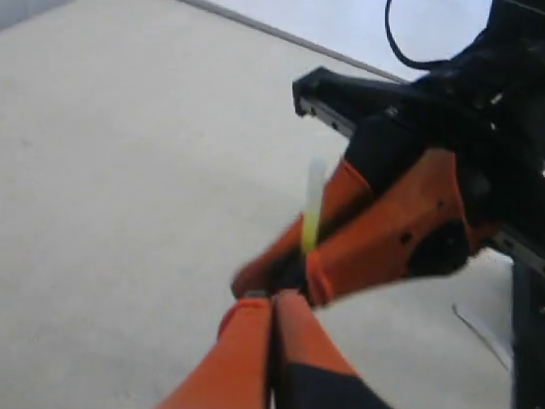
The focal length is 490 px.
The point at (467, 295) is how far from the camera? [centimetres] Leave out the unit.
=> 49.0
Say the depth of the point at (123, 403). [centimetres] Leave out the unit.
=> 33.0
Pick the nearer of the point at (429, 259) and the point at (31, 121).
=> point at (429, 259)
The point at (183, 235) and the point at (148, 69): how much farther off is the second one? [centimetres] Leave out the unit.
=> 18.2
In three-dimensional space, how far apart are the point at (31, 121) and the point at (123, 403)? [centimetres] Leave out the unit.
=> 31.5
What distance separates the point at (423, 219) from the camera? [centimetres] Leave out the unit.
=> 17.0
